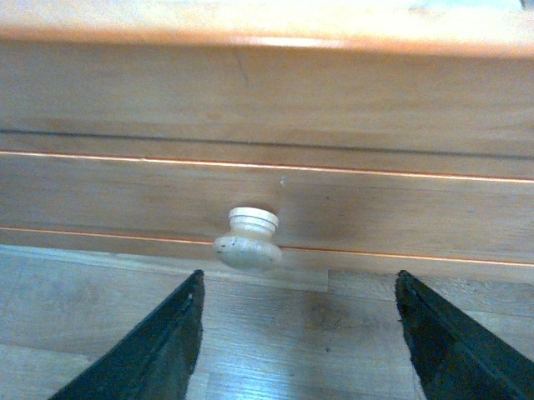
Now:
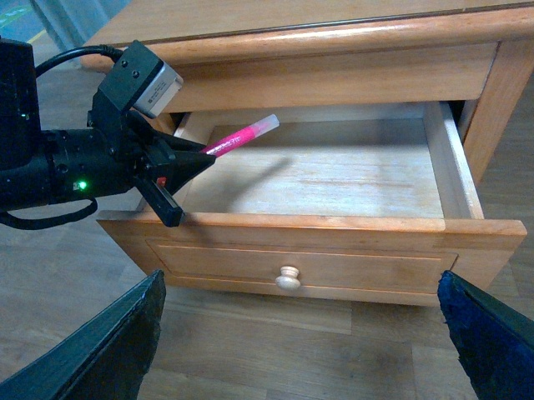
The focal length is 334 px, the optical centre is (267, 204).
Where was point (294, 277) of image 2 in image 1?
[267, 237]
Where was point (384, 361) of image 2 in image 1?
[371, 327]
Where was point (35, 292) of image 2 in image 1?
out of view
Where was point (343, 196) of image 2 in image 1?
hidden
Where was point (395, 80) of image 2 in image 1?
out of view
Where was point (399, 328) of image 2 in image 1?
[391, 282]
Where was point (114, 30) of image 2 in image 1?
out of view
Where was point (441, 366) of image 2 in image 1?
hidden
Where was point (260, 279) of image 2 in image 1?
[179, 236]
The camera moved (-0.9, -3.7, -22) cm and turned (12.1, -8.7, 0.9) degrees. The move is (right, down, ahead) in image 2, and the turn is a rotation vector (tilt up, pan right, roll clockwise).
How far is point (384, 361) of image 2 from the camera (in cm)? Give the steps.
Same point in image 1: (371, 327)
Lens distortion: small
Corrected for the turn = (371, 327) rotated by (-12.1, 8.7, -0.9) degrees = (449, 425)
Disparity in x = 449 − 384 = 65 px
Pixels from centre = 449 − 267 = 182 px
Depth = (focal length × move right − pixels from centre × move ahead) ÷ disparity = (334 × (-0.9) − 182 × (-22)) ÷ 65 = (-300.6 − (-4004)) ÷ 65 = 3703.4 ÷ 65 = 57.0 cm
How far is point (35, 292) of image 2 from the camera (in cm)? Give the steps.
Same point in image 1: out of view, so can't triangulate
Depth ≈ 79.1 cm
